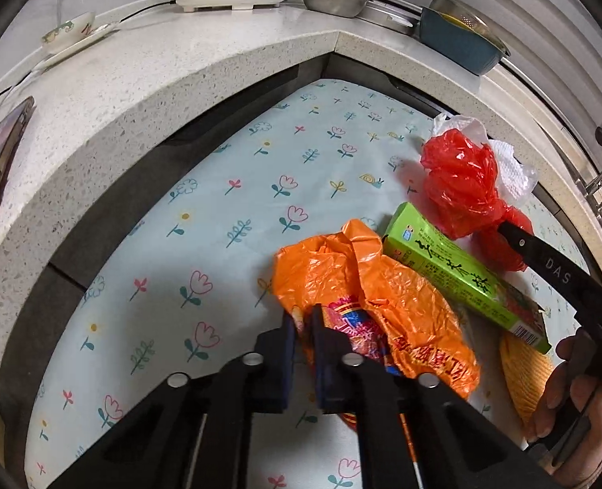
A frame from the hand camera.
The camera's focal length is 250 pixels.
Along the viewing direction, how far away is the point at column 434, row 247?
The point at column 434, row 247 sits about 14.5 centimetres away.
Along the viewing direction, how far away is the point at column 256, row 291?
The point at column 256, row 291 sits about 13.8 centimetres away.
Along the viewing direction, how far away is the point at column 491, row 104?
The point at column 491, row 104 sits about 25.7 centimetres away.
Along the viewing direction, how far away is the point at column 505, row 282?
The point at column 505, row 282 sits about 13.5 centimetres away.
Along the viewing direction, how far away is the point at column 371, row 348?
The point at column 371, row 348 sits about 11.2 centimetres away.
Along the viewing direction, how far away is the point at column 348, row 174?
The point at column 348, row 174 sits about 20.0 centimetres away.
